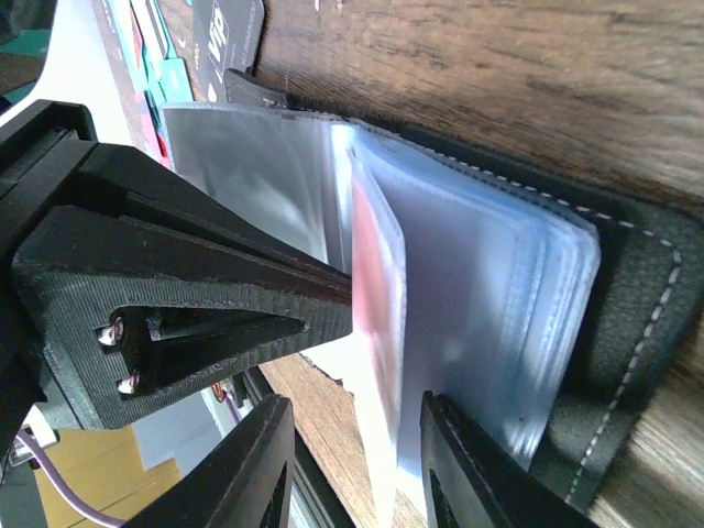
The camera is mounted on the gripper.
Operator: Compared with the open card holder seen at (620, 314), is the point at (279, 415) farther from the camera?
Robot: Yes.
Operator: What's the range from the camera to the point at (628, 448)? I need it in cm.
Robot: 7.1 cm.
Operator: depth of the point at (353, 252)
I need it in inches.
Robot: 4.4 in.
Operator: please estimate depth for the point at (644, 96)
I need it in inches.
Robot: 2.1 in.
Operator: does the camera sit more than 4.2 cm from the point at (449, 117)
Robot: Yes.
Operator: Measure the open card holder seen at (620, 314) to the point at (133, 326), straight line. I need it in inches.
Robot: 4.2 in.
